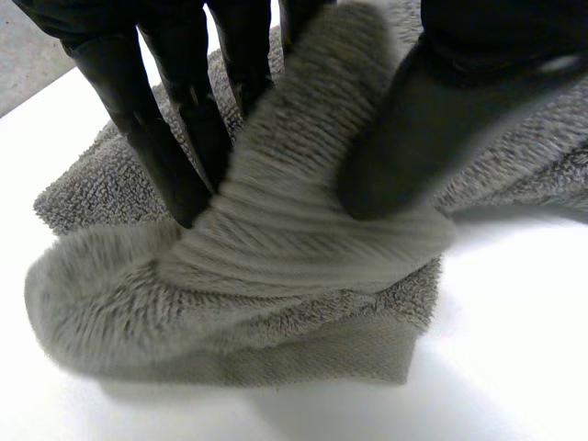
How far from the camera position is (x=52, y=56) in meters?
0.55

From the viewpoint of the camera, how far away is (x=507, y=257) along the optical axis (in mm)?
231

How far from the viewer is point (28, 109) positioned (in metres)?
0.52

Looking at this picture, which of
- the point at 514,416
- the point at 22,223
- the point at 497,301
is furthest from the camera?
the point at 22,223

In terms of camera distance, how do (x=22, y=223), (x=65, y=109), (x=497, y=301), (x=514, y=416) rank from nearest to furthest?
(x=514, y=416)
(x=497, y=301)
(x=22, y=223)
(x=65, y=109)

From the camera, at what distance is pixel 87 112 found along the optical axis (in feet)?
1.50

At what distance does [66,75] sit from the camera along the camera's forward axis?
558 millimetres

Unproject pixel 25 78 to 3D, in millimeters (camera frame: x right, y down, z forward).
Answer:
(-405, -218, 537)

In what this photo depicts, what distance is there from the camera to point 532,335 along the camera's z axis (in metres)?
0.21

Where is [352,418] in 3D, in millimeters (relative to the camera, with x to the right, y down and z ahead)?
(32, 109, 200)

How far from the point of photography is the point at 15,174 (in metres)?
0.41

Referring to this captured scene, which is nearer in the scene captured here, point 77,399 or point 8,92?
point 77,399

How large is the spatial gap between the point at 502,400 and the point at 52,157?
478mm

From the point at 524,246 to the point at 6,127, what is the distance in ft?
2.07

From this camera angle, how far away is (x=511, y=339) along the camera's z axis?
0.21 m

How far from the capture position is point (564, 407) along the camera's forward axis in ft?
0.61

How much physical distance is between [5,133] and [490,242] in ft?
1.96

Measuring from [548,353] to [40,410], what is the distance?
31.7cm

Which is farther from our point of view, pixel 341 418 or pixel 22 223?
pixel 22 223

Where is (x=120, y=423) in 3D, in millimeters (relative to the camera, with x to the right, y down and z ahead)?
(-108, 124, 223)

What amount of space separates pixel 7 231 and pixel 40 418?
19.6cm

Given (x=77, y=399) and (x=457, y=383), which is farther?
(x=77, y=399)

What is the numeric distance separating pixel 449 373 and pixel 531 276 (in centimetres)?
8.1
